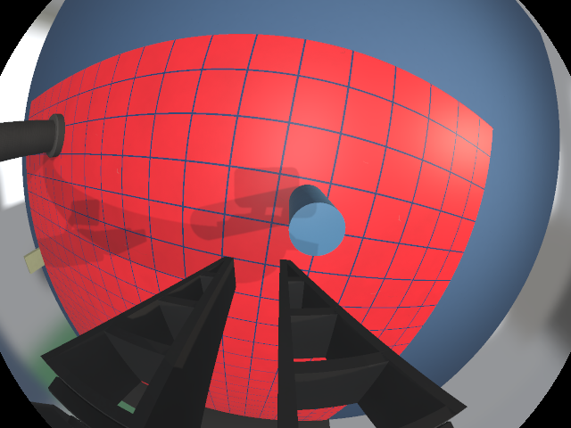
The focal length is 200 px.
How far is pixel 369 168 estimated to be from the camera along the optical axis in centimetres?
20.1

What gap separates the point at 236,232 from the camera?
8.87 inches

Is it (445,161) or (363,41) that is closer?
(445,161)

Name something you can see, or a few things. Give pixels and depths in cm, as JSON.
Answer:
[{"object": "cylinder", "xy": [314, 221], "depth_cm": 13.2}]

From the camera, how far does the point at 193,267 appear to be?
0.796ft

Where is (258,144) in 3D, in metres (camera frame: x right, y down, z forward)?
(-0.028, -0.073, 0.196)

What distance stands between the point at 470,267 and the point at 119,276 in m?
2.366

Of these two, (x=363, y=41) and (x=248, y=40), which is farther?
(x=363, y=41)

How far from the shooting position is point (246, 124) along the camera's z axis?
190 millimetres

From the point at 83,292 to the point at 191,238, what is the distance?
1.482 feet

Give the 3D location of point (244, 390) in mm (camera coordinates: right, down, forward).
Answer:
(-104, 452, 356)

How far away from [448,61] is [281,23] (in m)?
1.226

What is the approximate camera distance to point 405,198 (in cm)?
20.9

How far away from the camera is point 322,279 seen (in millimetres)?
243

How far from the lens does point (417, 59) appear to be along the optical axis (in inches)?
31.95

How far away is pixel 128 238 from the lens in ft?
0.767

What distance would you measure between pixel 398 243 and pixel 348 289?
0.299 feet

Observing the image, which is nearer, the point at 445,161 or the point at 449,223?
the point at 445,161
